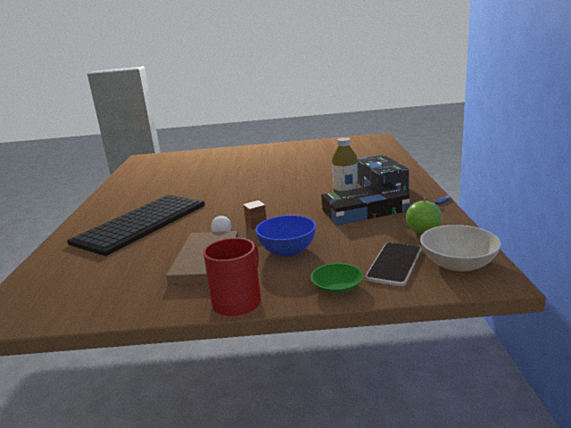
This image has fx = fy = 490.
In the comparison between the keyboard seen at (135, 225) and the phone seen at (393, 264), the closer to the camera is the phone.
Comparing how far the bowl seen at (285, 231) and the bottle seen at (344, 167) are from the camera, the farther is the bottle.
As for the spot at (64, 254) and the spot at (222, 294), the farther away is the spot at (64, 254).
The distance between the lens and the spot at (460, 398) is 1.396 m.
The z-distance from the camera to the spot at (151, 207) is 1.203 m.
